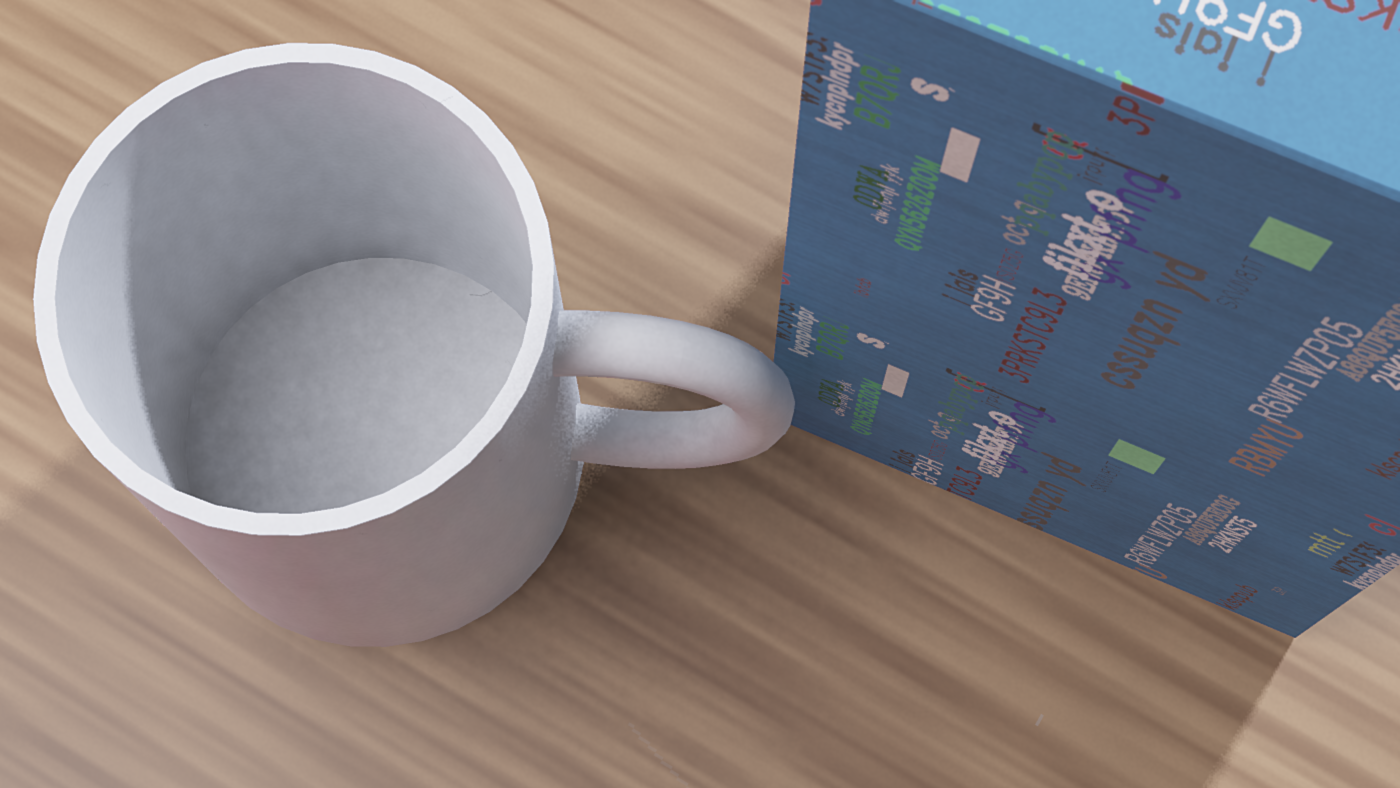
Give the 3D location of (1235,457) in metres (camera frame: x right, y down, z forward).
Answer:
(0.078, 0.009, 0.336)

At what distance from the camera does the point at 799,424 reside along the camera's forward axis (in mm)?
419

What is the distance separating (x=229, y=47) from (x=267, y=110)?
0.091m

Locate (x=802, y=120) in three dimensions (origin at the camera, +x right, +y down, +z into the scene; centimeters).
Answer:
(1.3, -3.4, 28.9)

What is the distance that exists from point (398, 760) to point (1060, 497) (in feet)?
0.407

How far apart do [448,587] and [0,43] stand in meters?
0.150

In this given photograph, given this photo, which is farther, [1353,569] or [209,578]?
[209,578]

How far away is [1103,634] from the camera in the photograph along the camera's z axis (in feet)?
1.350

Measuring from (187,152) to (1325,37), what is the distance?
0.185 meters

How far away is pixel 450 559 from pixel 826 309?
0.072 m

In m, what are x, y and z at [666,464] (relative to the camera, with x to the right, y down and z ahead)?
(-0.006, 0.012, 0.395)

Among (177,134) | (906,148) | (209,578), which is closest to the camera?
(906,148)

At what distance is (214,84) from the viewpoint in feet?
1.129

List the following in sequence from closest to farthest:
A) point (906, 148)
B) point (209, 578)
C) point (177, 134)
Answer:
point (906, 148) < point (177, 134) < point (209, 578)

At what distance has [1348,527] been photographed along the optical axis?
34.3 cm

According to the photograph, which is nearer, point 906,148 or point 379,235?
point 906,148

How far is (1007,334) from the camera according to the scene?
1.079 feet

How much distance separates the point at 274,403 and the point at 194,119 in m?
0.081

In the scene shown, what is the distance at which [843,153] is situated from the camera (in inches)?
11.54

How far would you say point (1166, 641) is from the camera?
0.411 metres

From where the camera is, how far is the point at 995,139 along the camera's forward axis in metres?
0.270

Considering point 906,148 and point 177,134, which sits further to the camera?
point 177,134

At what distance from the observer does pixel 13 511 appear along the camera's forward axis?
0.418m
